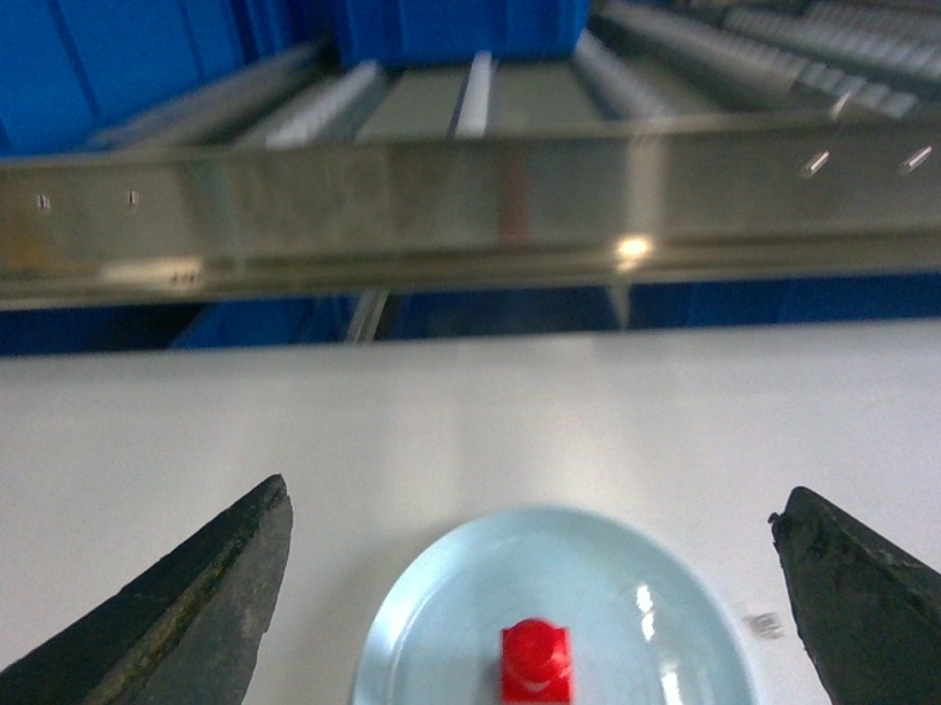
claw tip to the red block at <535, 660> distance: 7.3in
